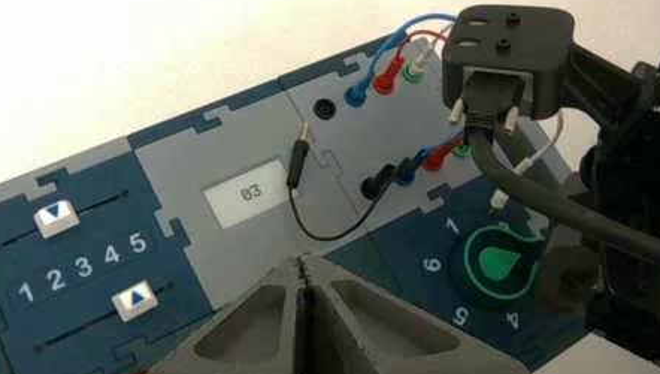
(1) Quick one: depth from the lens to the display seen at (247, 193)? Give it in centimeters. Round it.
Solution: Looks like 36cm.
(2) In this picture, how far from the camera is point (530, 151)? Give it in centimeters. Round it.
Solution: 44cm.
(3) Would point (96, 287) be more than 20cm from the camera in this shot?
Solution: Yes.
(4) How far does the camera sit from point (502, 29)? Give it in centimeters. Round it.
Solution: Approximately 27cm.
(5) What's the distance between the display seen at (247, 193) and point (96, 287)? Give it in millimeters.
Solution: Roughly 97mm in a straight line.
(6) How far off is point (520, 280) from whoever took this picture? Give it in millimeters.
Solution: Estimated at 370mm.
